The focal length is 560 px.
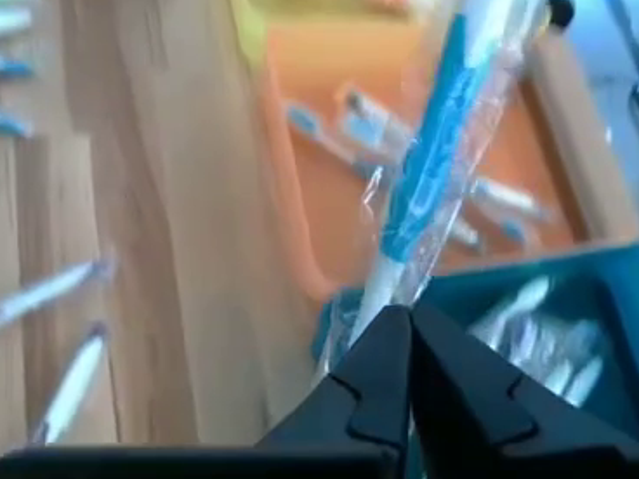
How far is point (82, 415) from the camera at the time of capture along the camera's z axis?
1.056 feet

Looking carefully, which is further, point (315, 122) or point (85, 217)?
point (315, 122)

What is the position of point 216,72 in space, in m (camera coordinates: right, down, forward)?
(-0.076, -0.124, 0.421)

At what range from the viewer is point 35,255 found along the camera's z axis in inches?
13.61

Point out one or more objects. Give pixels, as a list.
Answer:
- blue-handled toothbrush (447, 106)

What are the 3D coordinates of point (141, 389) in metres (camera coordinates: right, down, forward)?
(-0.102, 0.086, 0.334)

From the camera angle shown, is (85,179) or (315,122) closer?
(85,179)

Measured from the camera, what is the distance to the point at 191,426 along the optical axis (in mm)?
334

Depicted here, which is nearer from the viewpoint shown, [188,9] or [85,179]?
[85,179]

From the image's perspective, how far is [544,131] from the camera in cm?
47.2

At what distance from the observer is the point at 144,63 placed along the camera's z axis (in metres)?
0.409

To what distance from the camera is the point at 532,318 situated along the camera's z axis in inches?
15.52

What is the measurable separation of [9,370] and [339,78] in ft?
0.961

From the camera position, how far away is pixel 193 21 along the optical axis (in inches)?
16.98

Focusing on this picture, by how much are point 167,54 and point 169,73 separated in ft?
0.053

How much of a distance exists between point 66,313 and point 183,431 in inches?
3.80

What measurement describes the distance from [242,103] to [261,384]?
0.202m

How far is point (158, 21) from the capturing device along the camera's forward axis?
42.3 centimetres
